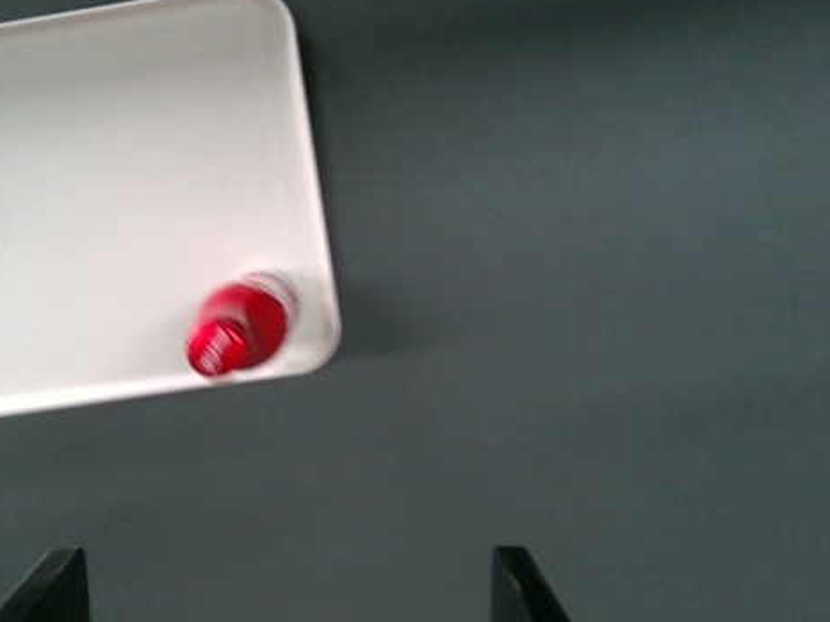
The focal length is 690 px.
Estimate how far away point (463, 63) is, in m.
0.45
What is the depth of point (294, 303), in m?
0.46
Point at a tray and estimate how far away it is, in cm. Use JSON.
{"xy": [18, 202], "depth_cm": 46.8}
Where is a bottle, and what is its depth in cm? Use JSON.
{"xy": [243, 321], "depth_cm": 36.0}
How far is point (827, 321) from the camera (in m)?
0.46
